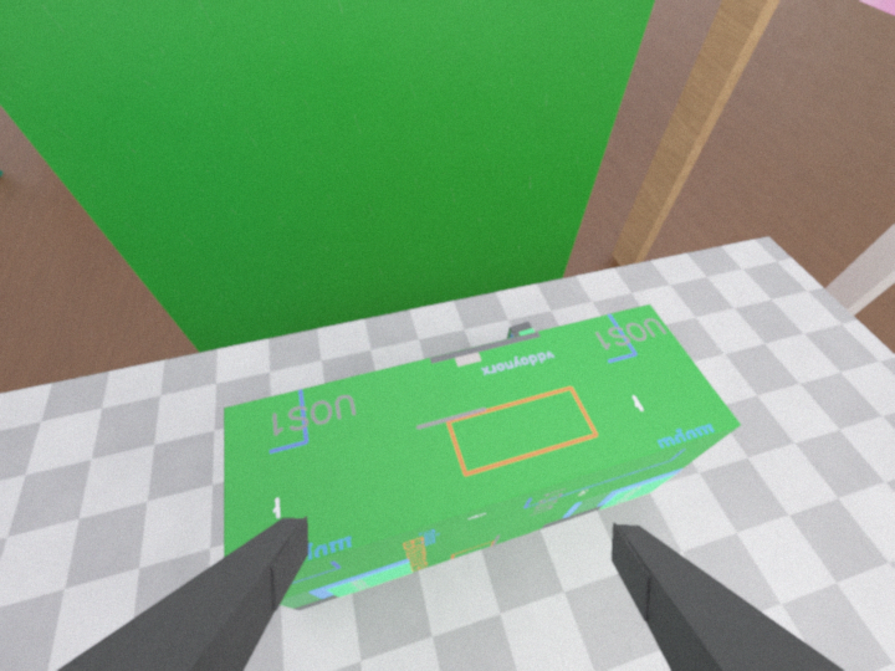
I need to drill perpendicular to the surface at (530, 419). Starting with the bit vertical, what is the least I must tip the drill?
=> approx. 0°
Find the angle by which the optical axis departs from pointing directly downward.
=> approx. 36°
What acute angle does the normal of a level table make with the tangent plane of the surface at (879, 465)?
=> approx. 90°
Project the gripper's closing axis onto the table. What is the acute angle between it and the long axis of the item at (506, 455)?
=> approx. 18°
